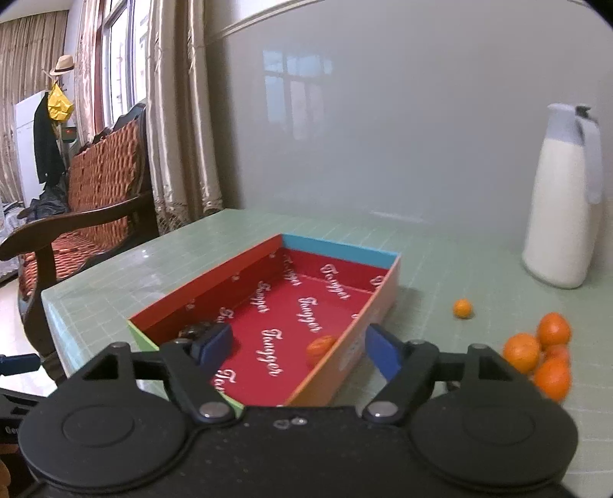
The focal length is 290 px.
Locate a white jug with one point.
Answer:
[561, 199]

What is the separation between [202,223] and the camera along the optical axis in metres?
0.66

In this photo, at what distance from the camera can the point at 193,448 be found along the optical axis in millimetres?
43

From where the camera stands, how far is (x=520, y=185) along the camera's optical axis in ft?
1.27

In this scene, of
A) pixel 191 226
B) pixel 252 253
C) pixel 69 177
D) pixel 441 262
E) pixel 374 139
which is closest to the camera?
pixel 252 253

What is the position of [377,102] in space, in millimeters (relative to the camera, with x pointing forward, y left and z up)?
(488, -148, 315)

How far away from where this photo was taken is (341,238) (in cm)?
52.3

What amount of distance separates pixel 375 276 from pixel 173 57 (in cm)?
78.8

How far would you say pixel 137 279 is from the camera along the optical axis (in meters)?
0.41

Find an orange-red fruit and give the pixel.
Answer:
[321, 348]

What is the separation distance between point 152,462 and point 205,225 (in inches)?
25.51

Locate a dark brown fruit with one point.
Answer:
(195, 330)

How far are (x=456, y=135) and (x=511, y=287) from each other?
28.5 cm

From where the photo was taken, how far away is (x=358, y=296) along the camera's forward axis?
338 millimetres

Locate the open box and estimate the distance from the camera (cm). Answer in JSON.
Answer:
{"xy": [337, 251], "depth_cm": 35.2}

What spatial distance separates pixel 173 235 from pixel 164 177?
0.24 m

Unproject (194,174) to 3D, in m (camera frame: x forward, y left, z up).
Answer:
(0.766, 0.318, 0.256)

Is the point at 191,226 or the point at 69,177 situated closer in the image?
the point at 191,226

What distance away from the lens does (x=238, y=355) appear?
259 millimetres

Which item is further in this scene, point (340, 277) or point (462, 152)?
point (462, 152)

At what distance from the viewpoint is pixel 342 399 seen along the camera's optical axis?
21.0 centimetres
